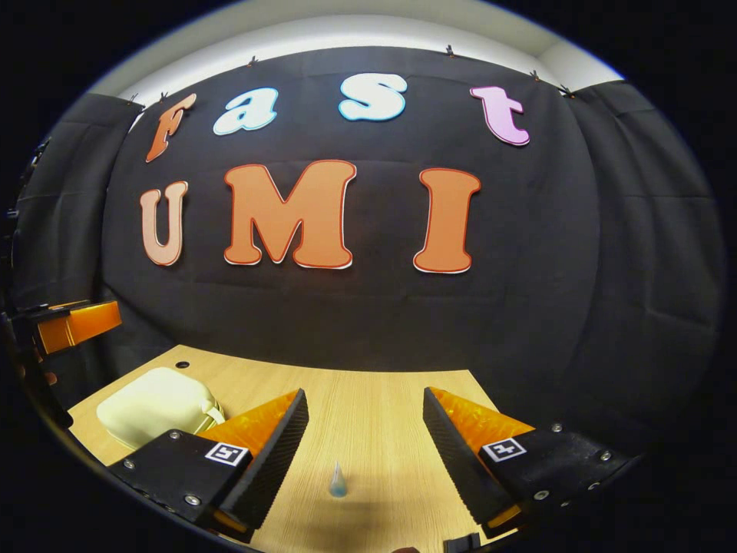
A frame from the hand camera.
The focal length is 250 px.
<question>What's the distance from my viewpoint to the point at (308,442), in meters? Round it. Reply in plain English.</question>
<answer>The point at (308,442) lies at roughly 0.38 meters from the camera.</answer>
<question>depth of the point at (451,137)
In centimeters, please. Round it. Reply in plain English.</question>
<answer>The range from the camera to the point at (451,137) is 50 centimeters.</answer>
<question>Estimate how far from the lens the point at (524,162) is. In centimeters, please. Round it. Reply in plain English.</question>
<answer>From where the picture was taken, the point at (524,162) is about 50 centimeters away.</answer>
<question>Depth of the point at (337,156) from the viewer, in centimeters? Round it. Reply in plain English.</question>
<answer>The point at (337,156) sits 52 centimeters from the camera.</answer>
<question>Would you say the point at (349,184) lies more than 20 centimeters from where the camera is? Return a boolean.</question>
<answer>true</answer>
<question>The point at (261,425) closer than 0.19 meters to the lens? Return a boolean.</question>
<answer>true</answer>
